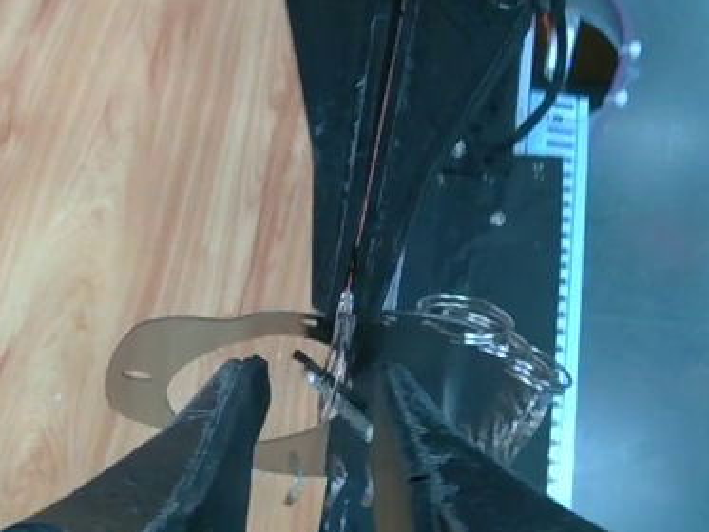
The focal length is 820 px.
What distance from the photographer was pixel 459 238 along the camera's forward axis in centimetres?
50.9

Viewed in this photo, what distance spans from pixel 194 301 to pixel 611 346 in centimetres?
24.7

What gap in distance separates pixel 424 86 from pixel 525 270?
0.380m

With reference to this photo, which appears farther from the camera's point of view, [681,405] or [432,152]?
[681,405]

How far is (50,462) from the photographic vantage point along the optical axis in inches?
17.65

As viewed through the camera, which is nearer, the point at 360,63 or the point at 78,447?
the point at 360,63

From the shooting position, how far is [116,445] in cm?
45.3

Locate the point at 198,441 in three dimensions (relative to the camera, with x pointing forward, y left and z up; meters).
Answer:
(0.101, 0.019, -0.022)

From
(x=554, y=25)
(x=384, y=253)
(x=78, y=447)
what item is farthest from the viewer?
(x=554, y=25)

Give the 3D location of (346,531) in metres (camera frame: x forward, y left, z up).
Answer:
(0.437, 0.005, -0.142)

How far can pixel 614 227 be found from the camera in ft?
1.699

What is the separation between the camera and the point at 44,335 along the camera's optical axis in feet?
1.573

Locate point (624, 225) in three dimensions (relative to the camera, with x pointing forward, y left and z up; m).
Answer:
(0.519, -0.167, 0.025)

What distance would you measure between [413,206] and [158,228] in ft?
1.263

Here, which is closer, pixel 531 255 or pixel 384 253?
pixel 384 253

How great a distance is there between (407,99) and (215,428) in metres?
0.063

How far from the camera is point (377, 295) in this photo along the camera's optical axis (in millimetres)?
165

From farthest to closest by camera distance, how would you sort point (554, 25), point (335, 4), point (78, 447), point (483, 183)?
point (554, 25) → point (483, 183) → point (78, 447) → point (335, 4)

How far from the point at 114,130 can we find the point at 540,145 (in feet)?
0.918

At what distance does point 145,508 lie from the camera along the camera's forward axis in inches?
3.16

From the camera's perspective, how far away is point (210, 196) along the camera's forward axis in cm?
52.2

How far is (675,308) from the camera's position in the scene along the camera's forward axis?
49.6cm

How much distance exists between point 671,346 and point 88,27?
1.447 feet
